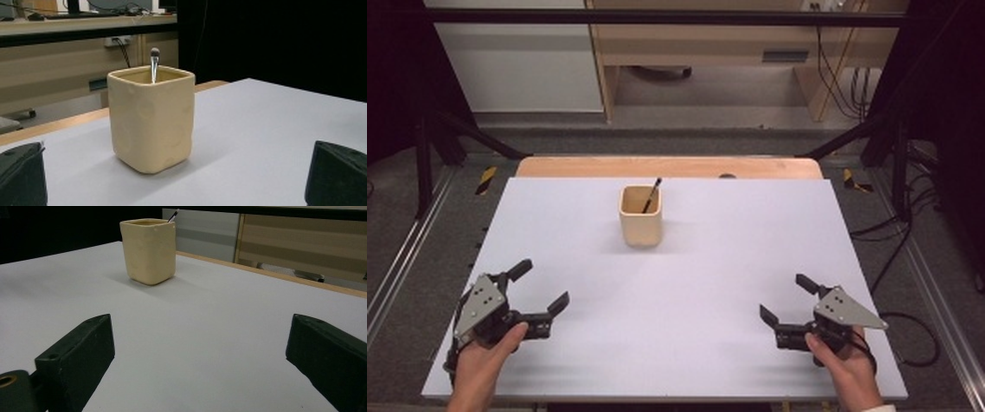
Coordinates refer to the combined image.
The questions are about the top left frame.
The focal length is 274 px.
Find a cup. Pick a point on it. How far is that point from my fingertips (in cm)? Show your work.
Where the fingertips would meet: pixel (169, 153), depth ~ 11.4 cm
Cup: pixel (151, 118), depth ~ 28.1 cm
Forward = object depth - fingertip depth = 28.1 - 11.4 = 16.7 cm
Right of the fingertips ~ -0.4 cm
Down from the fingertips ~ -2.5 cm
Distance = sqrt(forward**2 + right**2 + down**2) = sqrt(16.7**2 + (-0.4)**2 + (-2.5)**2) = 16.9 cm
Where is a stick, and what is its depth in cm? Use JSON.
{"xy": [154, 63], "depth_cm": 34.6}
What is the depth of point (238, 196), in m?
0.280
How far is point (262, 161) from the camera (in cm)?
34.1
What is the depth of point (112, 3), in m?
1.939
